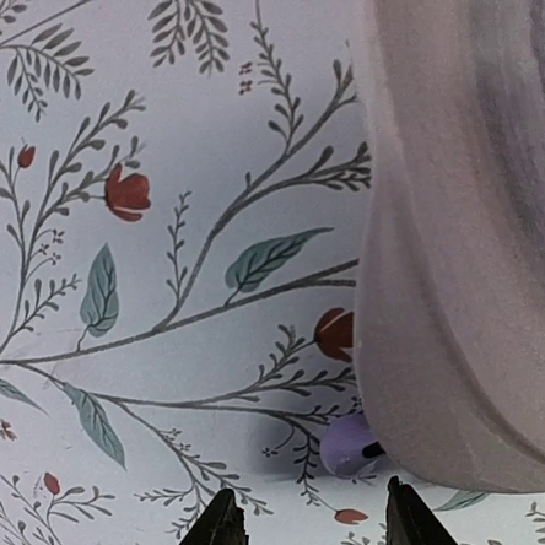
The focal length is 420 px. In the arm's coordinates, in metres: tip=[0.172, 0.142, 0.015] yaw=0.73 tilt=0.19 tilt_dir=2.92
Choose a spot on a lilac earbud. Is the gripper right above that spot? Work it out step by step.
Lilac earbud: pixel (351, 451)
Spot straight below the gripper: (318, 479)
Gap right in the image ≈ 0.009 m
Gap up in the image ≈ 0.017 m
Image right, in the arm's axes = (cos(yaw), sin(yaw)) = (cos(0.73), sin(0.73)) = (0.745, 0.667)
Image up, in the arm's axes = (-sin(yaw), cos(yaw)) = (-0.667, 0.745)
Move = gap right × image right + gap up × image up = 0.009 × (0.745, 0.667) + 0.017 × (-0.667, 0.745) = (-0.005, 0.019) m
New position = tip + move = (0.172, 0.142) + (-0.005, 0.019) = (0.167, 0.161) m
Distance to move = √((-0.005)² + 0.019²) = 0.01965 m
Lined up (within 0.02 m)? 0.01965 < 0.02, so yes
